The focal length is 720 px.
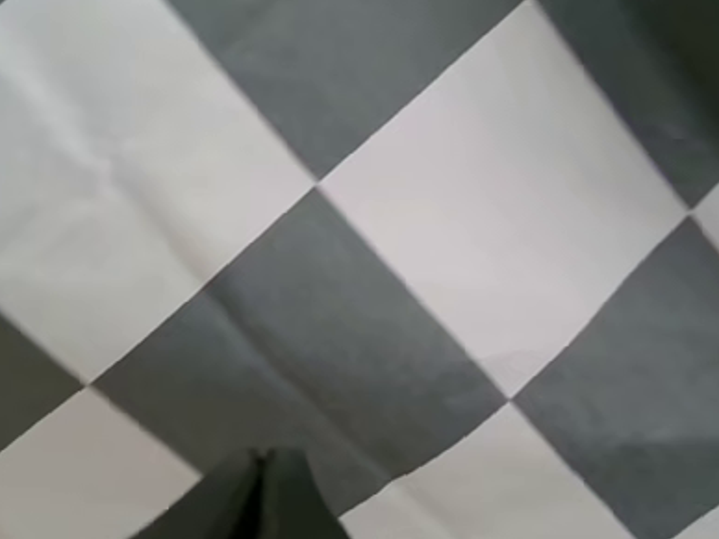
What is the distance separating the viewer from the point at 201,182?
1.146ft

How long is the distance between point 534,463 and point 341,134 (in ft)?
0.69

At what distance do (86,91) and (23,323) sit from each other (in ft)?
0.39

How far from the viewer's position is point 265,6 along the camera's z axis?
34.3cm

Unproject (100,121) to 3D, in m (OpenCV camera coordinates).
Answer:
(-0.122, -0.070, 0.336)

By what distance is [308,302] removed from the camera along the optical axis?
36.6 cm

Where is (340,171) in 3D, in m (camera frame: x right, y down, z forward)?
(-0.010, -0.049, 0.361)

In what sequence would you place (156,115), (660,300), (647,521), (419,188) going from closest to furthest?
(156,115) → (419,188) → (660,300) → (647,521)

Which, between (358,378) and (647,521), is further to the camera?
(647,521)

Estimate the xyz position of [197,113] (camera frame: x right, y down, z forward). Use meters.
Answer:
(-0.078, -0.075, 0.345)

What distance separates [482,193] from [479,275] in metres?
0.04

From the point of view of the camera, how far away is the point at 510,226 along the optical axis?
0.38 metres

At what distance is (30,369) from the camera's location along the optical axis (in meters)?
0.36

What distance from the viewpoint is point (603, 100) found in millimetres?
383

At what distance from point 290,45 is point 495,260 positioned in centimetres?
15.1

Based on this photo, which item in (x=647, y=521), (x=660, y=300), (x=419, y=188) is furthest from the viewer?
(x=647, y=521)

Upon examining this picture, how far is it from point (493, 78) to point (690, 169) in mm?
121

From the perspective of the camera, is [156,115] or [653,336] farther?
[653,336]

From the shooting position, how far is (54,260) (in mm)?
345

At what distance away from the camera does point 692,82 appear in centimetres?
38.1

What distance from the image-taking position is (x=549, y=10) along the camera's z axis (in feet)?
1.22

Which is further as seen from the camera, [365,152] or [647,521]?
[647,521]

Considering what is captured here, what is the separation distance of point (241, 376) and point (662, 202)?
9.71 inches
